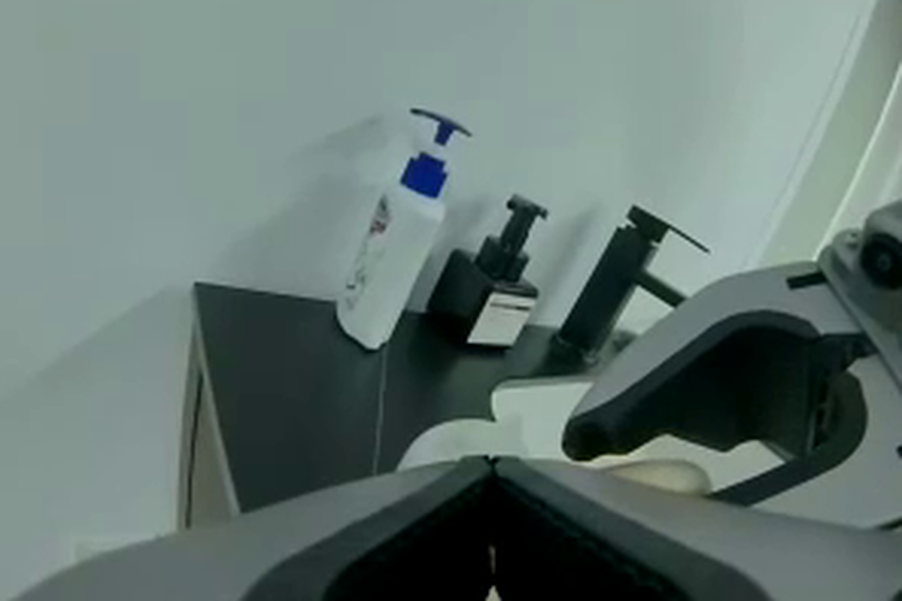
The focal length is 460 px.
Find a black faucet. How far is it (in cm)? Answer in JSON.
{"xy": [618, 274], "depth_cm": 49.2}
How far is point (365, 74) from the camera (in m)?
0.31
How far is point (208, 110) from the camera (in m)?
0.26
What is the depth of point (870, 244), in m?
0.12
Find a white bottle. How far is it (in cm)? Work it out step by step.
Location: (408, 217)
Edges: (359, 341), (447, 118)
Apparent size = √((447 − 359)² + (341 − 118)²) = 240 px
Real size ≈ 17.0 cm
Distance from the camera = focal length × real size ÷ apparent size = 460 × 17.0 ÷ 240 = 32.6 cm
